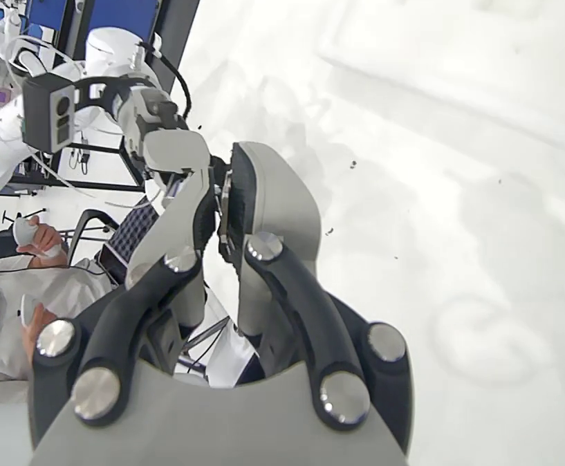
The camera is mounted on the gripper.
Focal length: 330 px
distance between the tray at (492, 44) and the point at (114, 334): 31.8 centimeters.
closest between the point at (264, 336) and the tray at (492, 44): The point at (264, 336).
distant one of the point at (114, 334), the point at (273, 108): The point at (273, 108).
